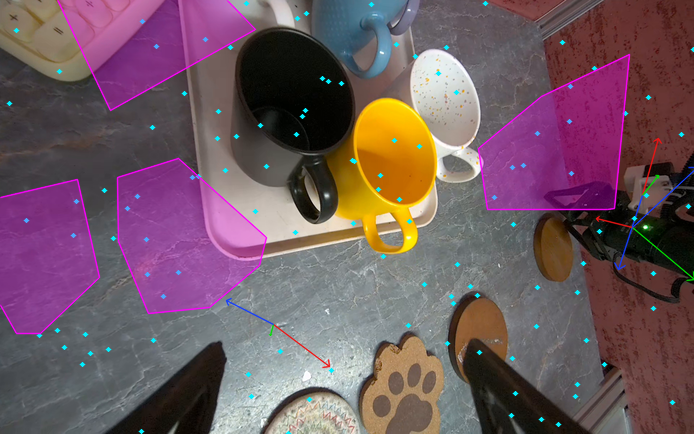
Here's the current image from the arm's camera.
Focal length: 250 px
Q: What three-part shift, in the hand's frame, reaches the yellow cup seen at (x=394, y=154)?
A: 5.2 cm to the right; 3.0 cm up; 17.8 cm forward
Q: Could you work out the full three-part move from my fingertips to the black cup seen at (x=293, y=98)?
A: 4.5 cm to the left; 7.6 cm up; 18.9 cm forward
